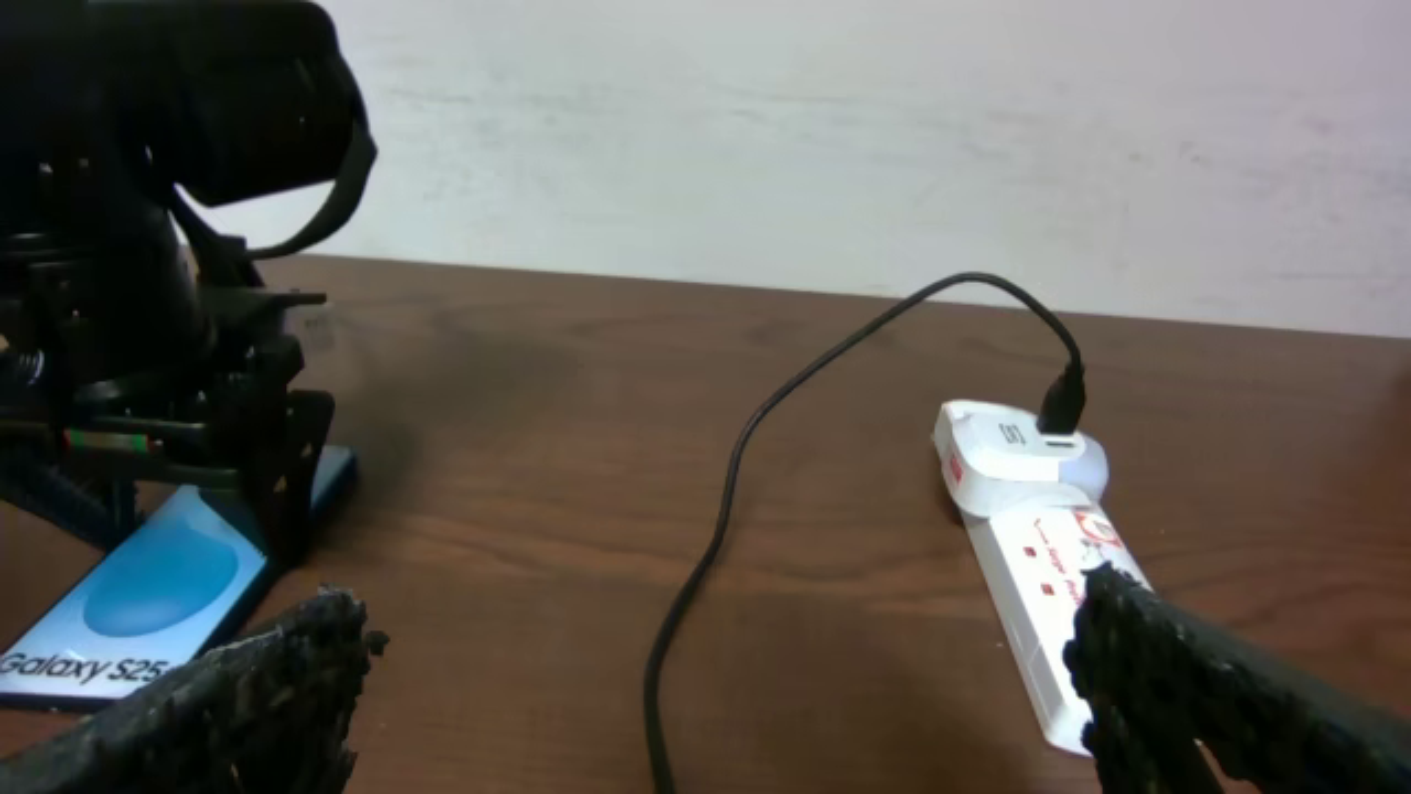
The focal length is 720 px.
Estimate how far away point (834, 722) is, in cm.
26.7
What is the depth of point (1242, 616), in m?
0.32
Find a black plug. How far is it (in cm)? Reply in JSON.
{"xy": [1065, 398], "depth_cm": 32.6}
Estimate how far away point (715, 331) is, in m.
0.54
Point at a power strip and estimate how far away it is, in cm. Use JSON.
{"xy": [1026, 477], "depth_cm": 32.0}
